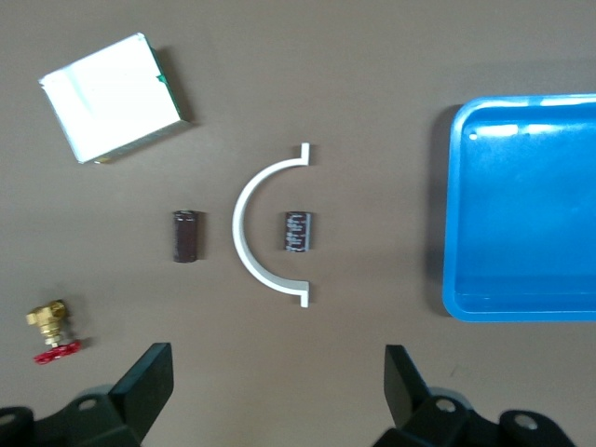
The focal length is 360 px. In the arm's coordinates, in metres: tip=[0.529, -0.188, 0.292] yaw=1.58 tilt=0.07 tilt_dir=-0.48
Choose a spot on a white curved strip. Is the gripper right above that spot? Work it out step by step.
White curved strip: at (289, 286)
Where the gripper would land: (299, 246)
Error right in the picture ≈ -0.014 m
Error up in the picture ≈ -0.053 m
Picture right, in the arm's axes = (cos(yaw), sin(yaw)) = (cos(1.58), sin(1.58)) = (-0.009, 1.000)
Picture up, in the arm's axes = (-sin(yaw), cos(yaw)) = (-1.000, -0.009)
Move = error right · picture right + error up · picture up = -0.014 · (-0.009, 1.000) + (-0.053) · (-1.000, -0.009) = (0.053, -0.014) m
Goal = tip + move = (0.529, -0.188) + (0.053, -0.014) = (0.582, -0.202) m
Length of the move = √(0.053² + (-0.014)²) = 0.055 m
Lined up (within 0.02 m)? 0.055 ≥ 0.02, so no
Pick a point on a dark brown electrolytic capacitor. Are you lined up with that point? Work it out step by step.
Dark brown electrolytic capacitor: at (184, 219)
Where the gripper would land: (299, 246)
Error right in the picture ≈ -0.138 m
Error up in the picture ≈ 0.035 m
Picture right, in the arm's axes = (cos(yaw), sin(yaw)) = (cos(1.58), sin(1.58)) = (-0.009, 1.000)
Picture up, in the arm's axes = (-sin(yaw), cos(yaw)) = (-1.000, -0.009)
Move = error right · picture right + error up · picture up = -0.138 · (-0.009, 1.000) + 0.035 · (-1.000, -0.009) = (-0.034, -0.138) m
Goal = tip + move = (0.529, -0.188) + (-0.034, -0.138) = (0.495, -0.326) m
Length of the move = √((-0.034)² + (-0.138)²) = 0.142 m
Lined up (within 0.02 m)? 0.142 ≥ 0.02, so no
